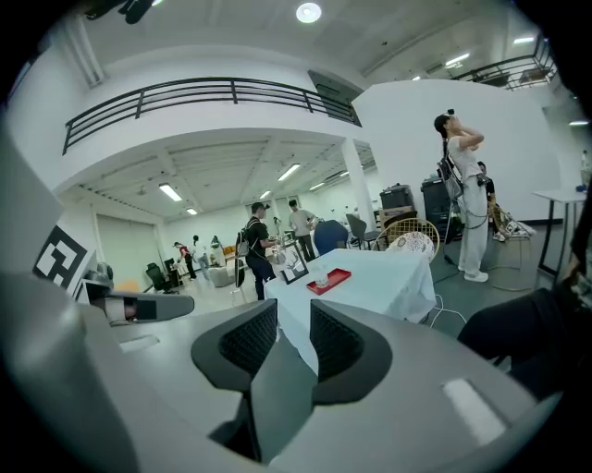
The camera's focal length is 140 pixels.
From the camera, how far is the spot at pixel (326, 243)? (in m) Roughly is fine. Leave out the unit.
1.6
Which is at less depth: the spot at pixel (385, 194) or the spot near (321, 278)?
spot near (321, 278)
Ranking the spot at pixel (277, 175) and the spot at pixel (304, 145) by distance from the camera, which comes out farther?
spot at pixel (277, 175)
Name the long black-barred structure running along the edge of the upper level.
A balcony railing
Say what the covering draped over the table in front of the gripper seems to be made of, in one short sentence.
It seems to be made of fabric.
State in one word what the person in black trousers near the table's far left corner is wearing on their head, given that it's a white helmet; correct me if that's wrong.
Cap
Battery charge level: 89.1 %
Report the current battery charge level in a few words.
89.1 %
Work out how far the spot at pixel (262, 125) is from the spot near (321, 278). (in m) Roughly is fine. Leave out the unit.
2.1
